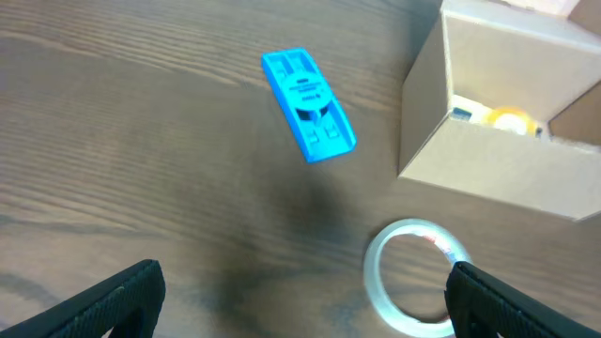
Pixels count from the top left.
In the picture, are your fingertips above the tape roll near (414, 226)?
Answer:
no
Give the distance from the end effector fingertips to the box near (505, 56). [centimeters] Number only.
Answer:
34.4
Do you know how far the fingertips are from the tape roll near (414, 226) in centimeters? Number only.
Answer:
20.2
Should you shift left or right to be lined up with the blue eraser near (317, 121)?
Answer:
right
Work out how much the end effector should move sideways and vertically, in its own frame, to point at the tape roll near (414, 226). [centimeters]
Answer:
right 10.0, down 9.2
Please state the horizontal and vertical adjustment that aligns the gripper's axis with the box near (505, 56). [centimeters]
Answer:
right 21.3, up 3.9
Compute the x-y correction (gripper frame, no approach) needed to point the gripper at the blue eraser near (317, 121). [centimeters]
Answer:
right 1.6, down 2.0
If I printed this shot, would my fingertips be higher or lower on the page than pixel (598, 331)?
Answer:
higher
